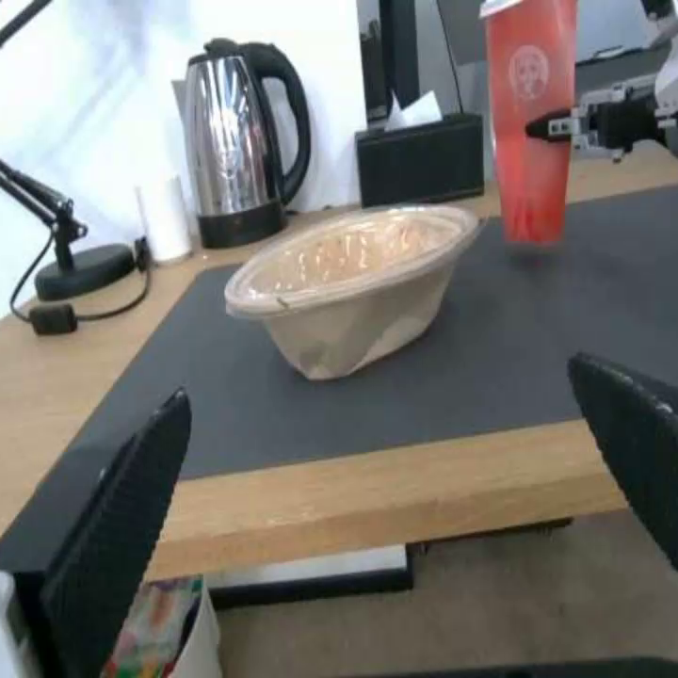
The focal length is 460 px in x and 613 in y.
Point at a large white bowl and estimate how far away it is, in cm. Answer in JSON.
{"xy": [344, 290], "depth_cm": 28.3}
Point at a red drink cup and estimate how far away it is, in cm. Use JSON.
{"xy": [532, 34], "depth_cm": 38.3}
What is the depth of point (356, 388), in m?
0.335
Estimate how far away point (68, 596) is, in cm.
6.5
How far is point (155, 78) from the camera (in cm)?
81.4
